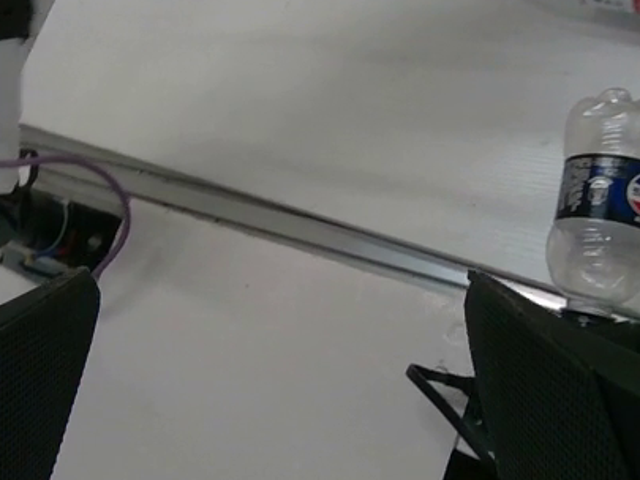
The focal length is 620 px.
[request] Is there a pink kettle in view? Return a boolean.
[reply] false
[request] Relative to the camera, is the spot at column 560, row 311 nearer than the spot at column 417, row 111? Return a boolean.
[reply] true
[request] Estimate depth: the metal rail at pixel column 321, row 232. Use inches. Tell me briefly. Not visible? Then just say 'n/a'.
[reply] The camera is 20.8 inches from the metal rail at pixel column 321, row 232.
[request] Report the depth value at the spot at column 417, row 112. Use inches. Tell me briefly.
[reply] The depth is 20.1 inches.
